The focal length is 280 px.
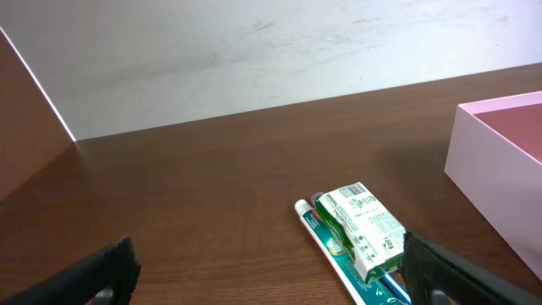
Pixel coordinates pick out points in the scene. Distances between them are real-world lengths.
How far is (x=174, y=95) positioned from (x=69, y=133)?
0.298 metres

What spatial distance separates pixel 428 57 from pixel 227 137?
0.444 m

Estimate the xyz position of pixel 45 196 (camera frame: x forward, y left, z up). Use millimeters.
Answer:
(486, 405, -77)

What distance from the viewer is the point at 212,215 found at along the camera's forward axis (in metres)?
0.363

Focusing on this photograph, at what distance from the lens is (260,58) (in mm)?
571

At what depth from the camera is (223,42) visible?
555 mm

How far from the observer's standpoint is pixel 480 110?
301 millimetres

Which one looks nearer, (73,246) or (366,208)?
(366,208)

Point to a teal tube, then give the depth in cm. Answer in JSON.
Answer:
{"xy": [337, 261], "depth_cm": 25.6}

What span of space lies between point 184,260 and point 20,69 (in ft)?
1.936

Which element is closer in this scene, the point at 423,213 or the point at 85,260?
the point at 85,260

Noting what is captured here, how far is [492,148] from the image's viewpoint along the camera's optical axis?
0.840 ft

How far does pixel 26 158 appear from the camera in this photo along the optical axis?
0.564 m

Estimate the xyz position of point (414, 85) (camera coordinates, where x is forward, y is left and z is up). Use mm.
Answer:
(582, -303, 143)

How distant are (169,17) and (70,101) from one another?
0.319 m

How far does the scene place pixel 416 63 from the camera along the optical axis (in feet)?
1.864

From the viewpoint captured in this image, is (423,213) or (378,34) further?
(378,34)

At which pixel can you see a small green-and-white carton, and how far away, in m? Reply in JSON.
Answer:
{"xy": [364, 227], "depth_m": 0.244}

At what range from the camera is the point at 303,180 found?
15.31 inches
